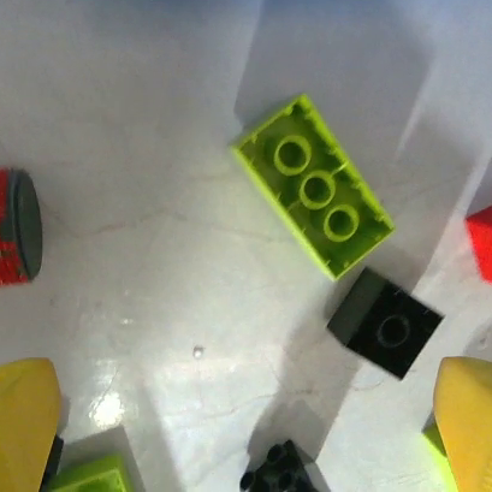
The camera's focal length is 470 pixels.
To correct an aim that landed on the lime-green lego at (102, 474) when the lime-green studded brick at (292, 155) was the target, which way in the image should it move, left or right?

Right.

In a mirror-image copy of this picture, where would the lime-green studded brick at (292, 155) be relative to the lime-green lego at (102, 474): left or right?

Left.

